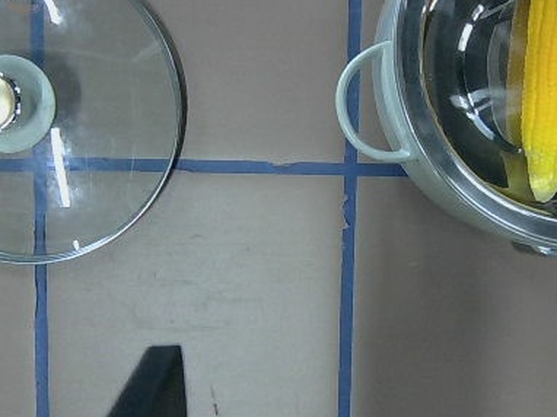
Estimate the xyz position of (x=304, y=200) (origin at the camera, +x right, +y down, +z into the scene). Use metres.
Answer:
(0.020, -0.006, 0.528)

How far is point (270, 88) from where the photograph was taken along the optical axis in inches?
20.54

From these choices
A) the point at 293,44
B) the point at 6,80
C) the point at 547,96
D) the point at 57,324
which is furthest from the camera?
the point at 57,324

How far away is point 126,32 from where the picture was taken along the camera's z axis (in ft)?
1.716

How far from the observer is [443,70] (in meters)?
0.467

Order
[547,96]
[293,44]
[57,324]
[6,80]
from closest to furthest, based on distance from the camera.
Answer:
[547,96] → [6,80] → [293,44] → [57,324]

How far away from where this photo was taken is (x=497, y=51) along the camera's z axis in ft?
1.550

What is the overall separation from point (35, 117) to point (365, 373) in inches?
12.20

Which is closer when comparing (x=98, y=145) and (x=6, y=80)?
(x=6, y=80)

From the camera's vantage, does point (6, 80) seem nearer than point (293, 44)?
Yes

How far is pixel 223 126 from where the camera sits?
527 mm

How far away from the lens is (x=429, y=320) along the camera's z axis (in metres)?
0.529

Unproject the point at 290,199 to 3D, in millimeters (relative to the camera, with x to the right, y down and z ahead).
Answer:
(10, -7, 528)

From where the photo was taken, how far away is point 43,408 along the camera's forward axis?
55.8cm

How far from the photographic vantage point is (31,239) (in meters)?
0.544

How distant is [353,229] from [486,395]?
170 millimetres

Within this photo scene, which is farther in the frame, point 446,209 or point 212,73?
point 212,73

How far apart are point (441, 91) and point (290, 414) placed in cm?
27.7

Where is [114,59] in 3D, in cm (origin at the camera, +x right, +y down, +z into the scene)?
(-12.3, -11.3, 52.6)

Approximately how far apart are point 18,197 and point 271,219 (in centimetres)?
19.4

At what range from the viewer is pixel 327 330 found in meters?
0.536

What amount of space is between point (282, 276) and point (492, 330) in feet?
0.559
